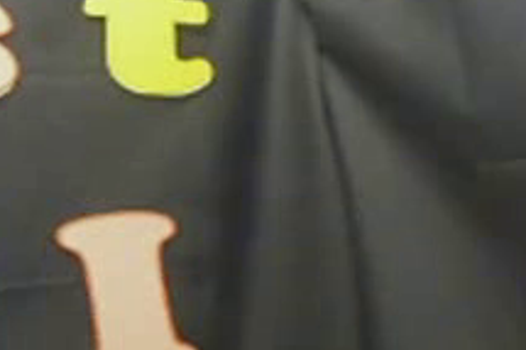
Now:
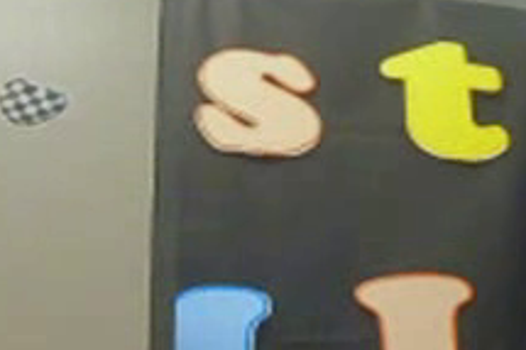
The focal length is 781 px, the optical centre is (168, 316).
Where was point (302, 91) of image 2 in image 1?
out of view
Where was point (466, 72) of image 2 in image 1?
[171, 6]
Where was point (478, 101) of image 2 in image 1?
[182, 35]
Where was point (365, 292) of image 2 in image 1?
[66, 234]
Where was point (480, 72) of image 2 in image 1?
[187, 5]
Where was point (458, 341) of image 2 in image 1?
[164, 277]
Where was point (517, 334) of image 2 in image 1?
[226, 267]
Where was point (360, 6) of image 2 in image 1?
out of view
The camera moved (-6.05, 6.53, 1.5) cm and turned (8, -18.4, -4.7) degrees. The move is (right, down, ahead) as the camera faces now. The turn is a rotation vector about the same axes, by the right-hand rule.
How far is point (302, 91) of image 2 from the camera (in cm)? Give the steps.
In image 1: out of view, so can't triangulate
Depth by eye ≈ 108.7 cm
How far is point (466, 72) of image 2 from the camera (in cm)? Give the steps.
In image 1: (171, 6)
Lens distortion: too large to triangulate
Depth by eye ≈ 112.9 cm
